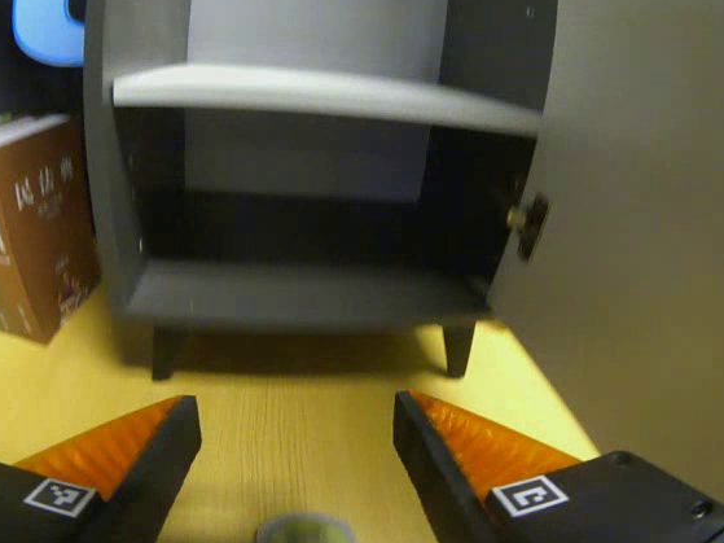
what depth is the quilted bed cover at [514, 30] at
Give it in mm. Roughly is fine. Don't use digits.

No quilted bed cover visible.

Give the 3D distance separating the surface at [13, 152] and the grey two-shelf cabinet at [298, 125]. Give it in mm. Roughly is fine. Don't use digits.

Three hundred sixty-one millimetres.

